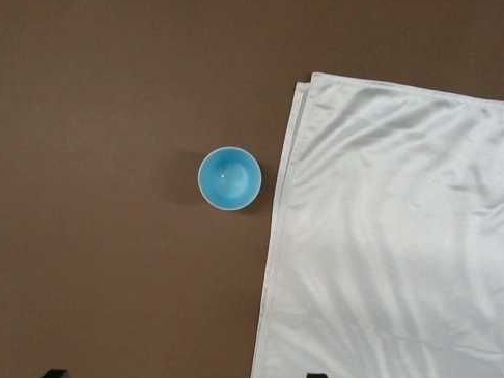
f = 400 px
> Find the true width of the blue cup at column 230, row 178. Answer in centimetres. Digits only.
8.3
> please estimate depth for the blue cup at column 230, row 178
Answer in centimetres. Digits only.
55.9
